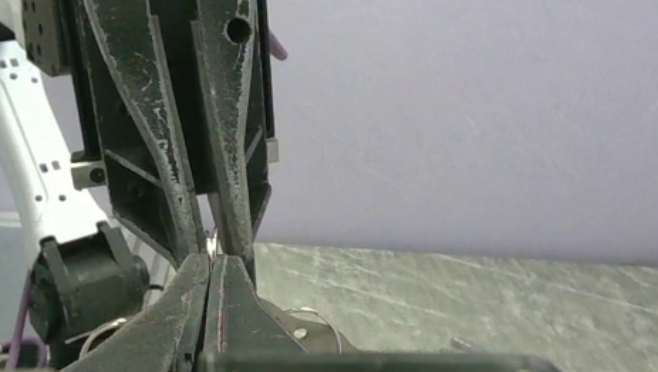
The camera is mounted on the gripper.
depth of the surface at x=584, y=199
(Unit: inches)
Estimated at 33.2 inches.
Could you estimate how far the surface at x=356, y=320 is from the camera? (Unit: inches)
The depth is 26.4 inches.
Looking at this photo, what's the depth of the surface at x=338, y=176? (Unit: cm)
78.6 centimetres from the camera.
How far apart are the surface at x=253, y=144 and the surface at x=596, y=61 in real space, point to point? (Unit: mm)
Somewhere around 652 millimetres.
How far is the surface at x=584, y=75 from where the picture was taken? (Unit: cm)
Roughly 76.6 centimetres.
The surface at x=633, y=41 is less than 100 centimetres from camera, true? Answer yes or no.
Yes
